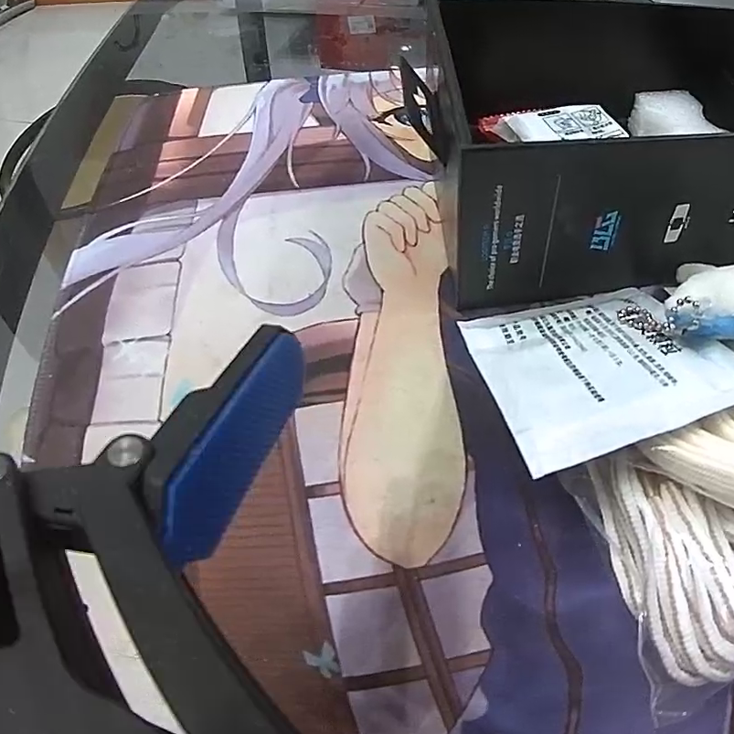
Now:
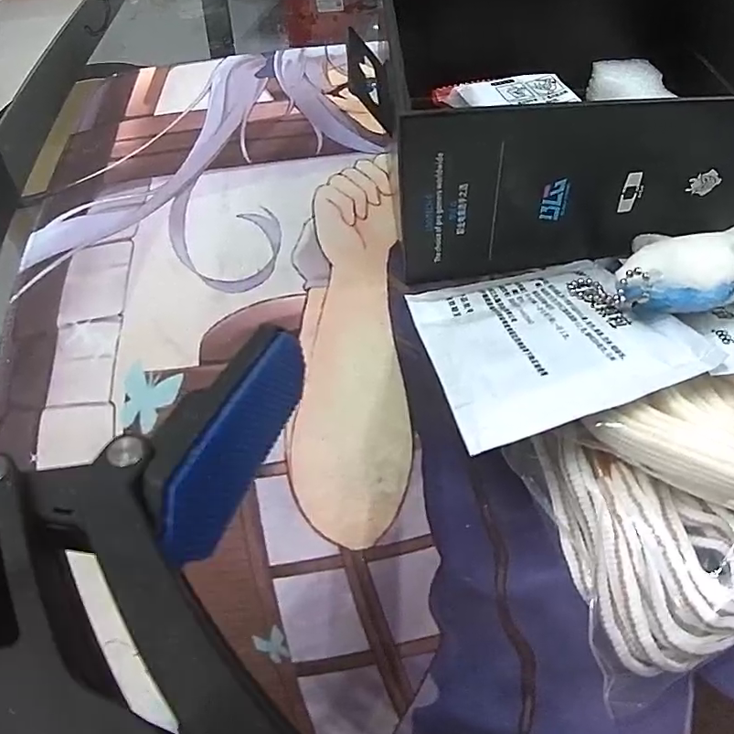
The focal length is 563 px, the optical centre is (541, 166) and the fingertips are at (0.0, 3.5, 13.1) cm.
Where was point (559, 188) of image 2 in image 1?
[611, 220]
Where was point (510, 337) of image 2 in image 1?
[564, 364]
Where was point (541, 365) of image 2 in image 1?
[597, 391]
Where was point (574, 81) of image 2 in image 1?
[617, 112]
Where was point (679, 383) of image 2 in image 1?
[729, 407]
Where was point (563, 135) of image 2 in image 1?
[615, 168]
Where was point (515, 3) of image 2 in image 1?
[560, 35]
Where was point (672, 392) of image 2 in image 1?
[722, 416]
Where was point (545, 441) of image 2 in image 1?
[598, 464]
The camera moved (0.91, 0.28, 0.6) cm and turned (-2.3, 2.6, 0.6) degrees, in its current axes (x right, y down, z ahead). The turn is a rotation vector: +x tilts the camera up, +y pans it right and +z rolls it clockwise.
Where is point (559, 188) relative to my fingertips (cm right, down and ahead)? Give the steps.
In image 1: (611, 220)
Lens distortion: small
Without the rotation = (611, 220) rotated by (2.3, -2.6, -0.6) degrees = (585, 196)
Parallax in x = 585 - 559 = 26 px
Pixels from centre = 585 - 541 = 44 px
Depth = (focal length * move right - pixels from centre * move ahead) / parallax = (563 * 0.91 - 44 * 0.6) / 26 = (512.33 - 26.4) / 26 = 485.93 / 26 = 18.7 cm
Right of the camera = (x - centre x) * depth / focal length = (559 - 541) * 18.7 / 563 = 0.6 cm
Down from the camera = (y - centre y) * depth / focal length = (188 - 166) * 18.7 / 563 = 0.7 cm
Offset = (right, down, depth) - fingertips = (0.6, 0.7, 18.7) - (0.0, 3.5, 13.1) = (0.6, -2.8, 5.6) cm
Is that point where the fingertips would close? no
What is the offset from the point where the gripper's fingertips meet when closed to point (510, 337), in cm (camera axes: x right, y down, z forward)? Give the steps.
In image 1: (564, 364)
Lens distortion: too large to triangulate
Depth by eye ≈ 15.8 cm
Right of the camera ≈ -0.9 cm
Down from the camera ≈ 5.0 cm
Offset = (right, down, depth) - fingertips = (-0.9, 5.0, 15.8) - (0.0, 3.5, 13.1) = (-0.9, 1.5, 2.7) cm
Is that point where the fingertips would close? no
